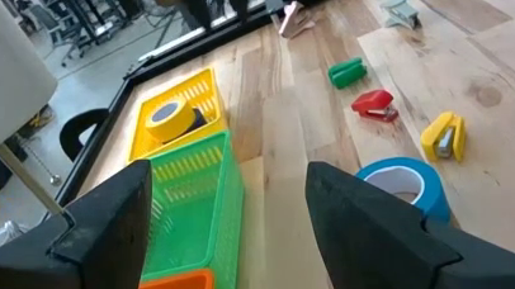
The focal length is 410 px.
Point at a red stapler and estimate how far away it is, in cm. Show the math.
Pixel: (372, 104)
Endpoints: (355, 100), (394, 108)
Apparent size = √((394 - 355)² + (108 - 100)²) = 40 px
True size ≈ 3.5 cm
Distance from the camera = focal length · true size / apparent size = 410 · 3.5 / 40 = 35.9 cm
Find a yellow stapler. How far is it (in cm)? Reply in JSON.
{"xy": [443, 137], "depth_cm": 30.3}
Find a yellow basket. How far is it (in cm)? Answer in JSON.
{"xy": [198, 90], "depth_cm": 54.9}
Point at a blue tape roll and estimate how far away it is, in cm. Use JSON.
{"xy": [397, 174], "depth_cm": 28.7}
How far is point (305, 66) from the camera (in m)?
0.540
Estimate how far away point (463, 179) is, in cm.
28.2
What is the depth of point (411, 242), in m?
0.064
